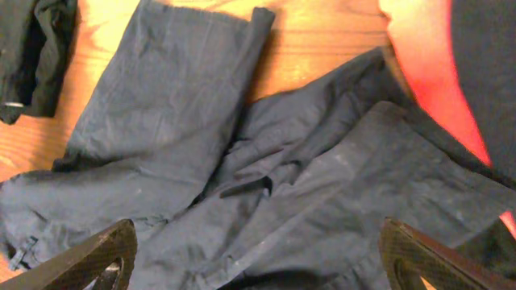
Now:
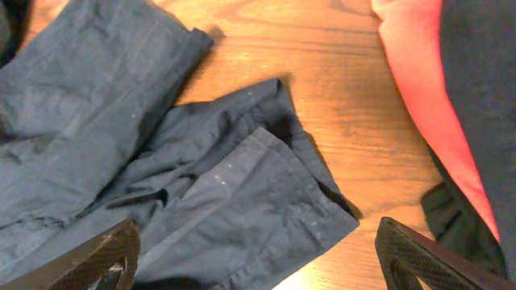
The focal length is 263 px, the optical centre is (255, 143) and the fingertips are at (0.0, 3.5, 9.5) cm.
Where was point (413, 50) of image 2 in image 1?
[422, 46]
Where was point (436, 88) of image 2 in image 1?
[449, 83]
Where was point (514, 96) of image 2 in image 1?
out of view
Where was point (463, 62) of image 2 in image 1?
[476, 56]
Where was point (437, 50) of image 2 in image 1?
[447, 45]
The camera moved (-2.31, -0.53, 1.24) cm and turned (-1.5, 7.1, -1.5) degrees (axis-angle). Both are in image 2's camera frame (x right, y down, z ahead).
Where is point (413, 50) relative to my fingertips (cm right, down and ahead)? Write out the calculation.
In image 1: (422, 46)
Lens distortion: small
Corrected for the turn = (422, 46) rotated by (1.5, -7.1, 1.5) degrees = (383, 49)
Parallax in x = 383 - 413 = -30 px
Pixels from centre = 383 - 255 = 128 px
Depth = (focal length * move right - pixels from centre * move ahead) / parallax = (263 * (-2.31) - 128 * 1.24) / (-30) = (-607.53 - 158.72) / (-30) = -766.25 / (-30) = 25.5 cm
Right of the camera ~ 15.5 cm
Down from the camera ~ -9.2 cm
From the fingertips = (right, down, depth) - fingertips = (15.5, -9.2, 25.5) - (0.0, 3.5, 9.5) = (15.5, -12.7, 16.0) cm
Would the fingertips close on that exact spot? no
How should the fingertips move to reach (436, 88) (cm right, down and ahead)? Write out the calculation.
In image 1: (449, 83)
Lens distortion: small
Corrected for the turn = (449, 83) rotated by (1.5, -7.1, 1.5) degrees = (405, 85)
Parallax in x = 405 - 436 = -31 px
Pixels from centre = 405 - 255 = 150 px
Depth = (focal length * move right - pixels from centre * move ahead) / parallax = (263 * (-2.31) - 150 * 1.24) / (-31) = (-607.53 - 186) / (-31) = -793.53 / (-31) = 25.6 cm
Right of the camera ~ 17.9 cm
Down from the camera ~ -5.5 cm
From the fingertips = (right, down, depth) - fingertips = (17.9, -5.5, 25.6) - (0.0, 3.5, 9.5) = (17.9, -9.0, 16.1) cm
Would the fingertips close on that exact spot? no
